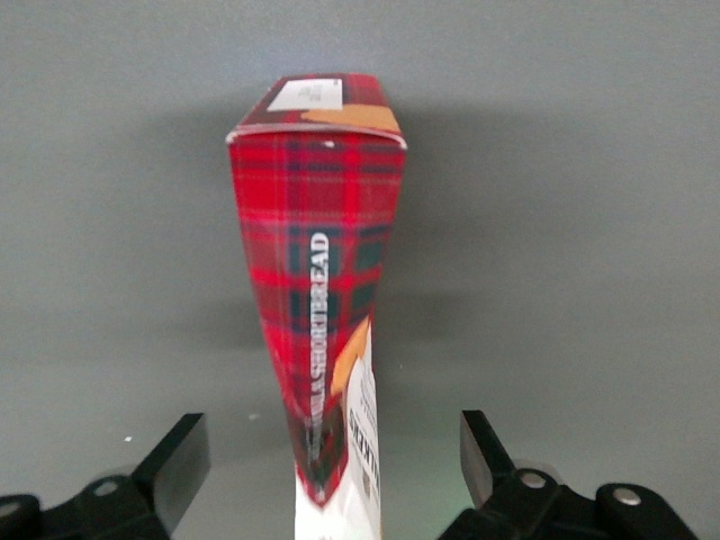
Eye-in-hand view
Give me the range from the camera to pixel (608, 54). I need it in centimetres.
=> That's 19.2 cm.
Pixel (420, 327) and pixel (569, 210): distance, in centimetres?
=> About 10.5 cm apart.
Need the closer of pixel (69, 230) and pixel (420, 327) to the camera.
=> Pretty sure it's pixel (69, 230).
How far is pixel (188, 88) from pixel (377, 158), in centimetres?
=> Approximately 12.5 cm.
